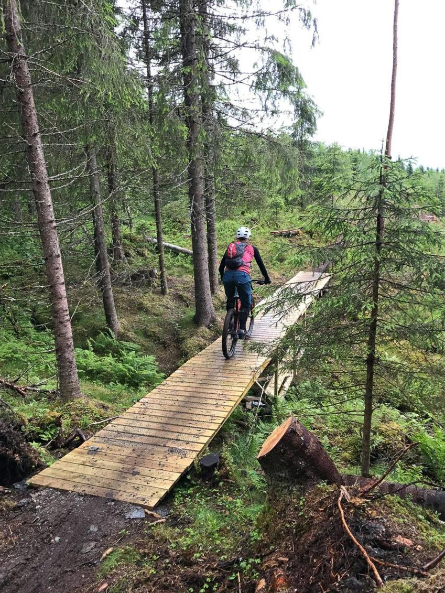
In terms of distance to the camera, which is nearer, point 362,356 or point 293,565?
point 293,565

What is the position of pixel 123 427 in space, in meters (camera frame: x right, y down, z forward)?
(-1.51, 2.00, 5.74)

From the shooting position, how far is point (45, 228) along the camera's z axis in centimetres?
581

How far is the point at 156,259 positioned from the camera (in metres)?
16.0

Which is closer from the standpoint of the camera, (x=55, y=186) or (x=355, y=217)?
(x=355, y=217)

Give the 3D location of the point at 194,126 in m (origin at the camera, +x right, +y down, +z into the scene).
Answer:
(-0.71, -4.36, 9.76)

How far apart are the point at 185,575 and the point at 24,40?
8.11 metres

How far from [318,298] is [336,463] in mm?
2785

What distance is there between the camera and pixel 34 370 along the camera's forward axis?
8.03m

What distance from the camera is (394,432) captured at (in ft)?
20.1

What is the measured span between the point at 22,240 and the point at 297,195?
931 centimetres

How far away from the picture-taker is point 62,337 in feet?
20.2

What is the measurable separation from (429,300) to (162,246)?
10907mm

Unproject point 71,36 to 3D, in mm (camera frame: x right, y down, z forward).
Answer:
(-2245, -3851, 5671)

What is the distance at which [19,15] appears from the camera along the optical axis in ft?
17.5

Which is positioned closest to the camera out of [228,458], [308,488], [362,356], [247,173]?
[308,488]

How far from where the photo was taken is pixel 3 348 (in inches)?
334

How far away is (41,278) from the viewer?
12.5m

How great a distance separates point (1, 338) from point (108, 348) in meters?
2.48

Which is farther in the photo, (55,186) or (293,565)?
(55,186)

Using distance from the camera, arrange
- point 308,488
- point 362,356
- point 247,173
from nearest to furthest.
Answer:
point 308,488 → point 362,356 → point 247,173

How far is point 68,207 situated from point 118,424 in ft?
19.8

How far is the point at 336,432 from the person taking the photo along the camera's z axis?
6.67 m
